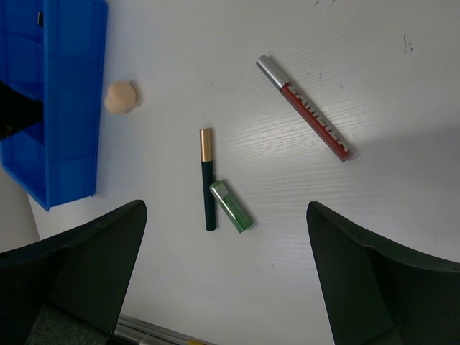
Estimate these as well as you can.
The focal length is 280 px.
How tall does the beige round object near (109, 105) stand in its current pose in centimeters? 3.2 centimeters
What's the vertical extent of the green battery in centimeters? 1.7 centimeters
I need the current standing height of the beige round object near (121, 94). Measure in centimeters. 3.2 centimeters
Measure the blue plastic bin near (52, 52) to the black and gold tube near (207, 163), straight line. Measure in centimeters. 25.5 centimeters
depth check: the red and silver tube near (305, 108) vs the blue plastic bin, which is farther The blue plastic bin
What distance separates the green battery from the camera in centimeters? 33.0 centimeters
